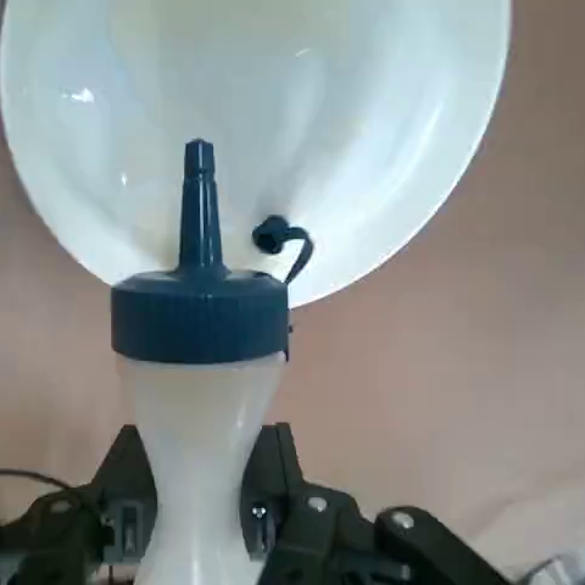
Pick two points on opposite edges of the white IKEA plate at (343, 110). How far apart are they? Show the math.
Real size ≈ 18.1 cm
Edges: (12, 152), (473, 152)
Apparent size = 473 - 12 = 461 px
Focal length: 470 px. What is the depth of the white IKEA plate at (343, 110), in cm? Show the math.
Depth = focal length × real size / apparent size = 470 × 18.1 / 461 = 18.5 cm
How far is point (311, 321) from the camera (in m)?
0.278
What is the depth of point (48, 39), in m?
0.147
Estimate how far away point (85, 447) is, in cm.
30.8
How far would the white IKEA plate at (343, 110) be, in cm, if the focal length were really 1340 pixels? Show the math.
Depth = focal length × real size / apparent size = 1340 × 18.1 / 461 = 52.6 cm
